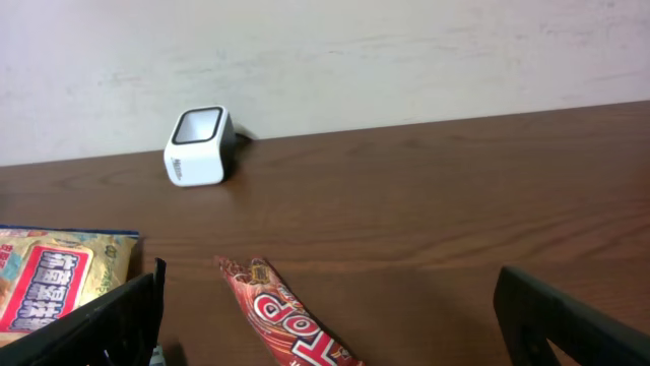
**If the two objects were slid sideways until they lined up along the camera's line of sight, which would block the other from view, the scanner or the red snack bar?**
The red snack bar.

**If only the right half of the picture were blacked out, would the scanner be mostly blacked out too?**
No.

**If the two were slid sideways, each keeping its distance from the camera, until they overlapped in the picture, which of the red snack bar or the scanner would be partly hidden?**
The scanner.

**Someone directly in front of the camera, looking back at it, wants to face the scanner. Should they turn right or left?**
Right.

